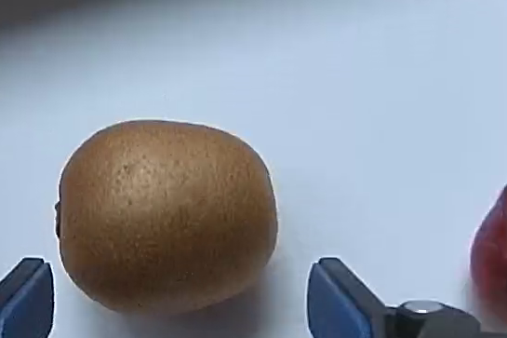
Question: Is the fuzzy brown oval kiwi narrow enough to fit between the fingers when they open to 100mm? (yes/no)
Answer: yes

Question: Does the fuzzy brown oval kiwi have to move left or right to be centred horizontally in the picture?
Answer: right

